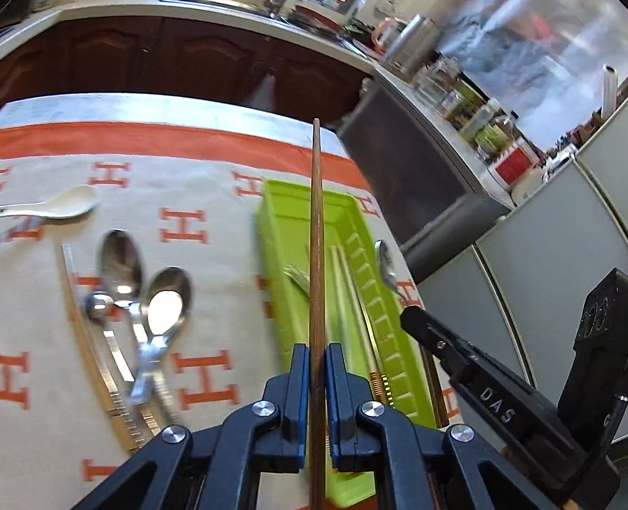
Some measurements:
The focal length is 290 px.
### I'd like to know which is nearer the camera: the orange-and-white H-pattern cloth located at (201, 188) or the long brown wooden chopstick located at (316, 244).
The long brown wooden chopstick

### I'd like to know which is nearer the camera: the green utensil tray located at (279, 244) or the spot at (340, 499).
The spot at (340, 499)

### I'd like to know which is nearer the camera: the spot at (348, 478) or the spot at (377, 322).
The spot at (348, 478)

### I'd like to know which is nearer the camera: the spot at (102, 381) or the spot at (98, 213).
The spot at (102, 381)

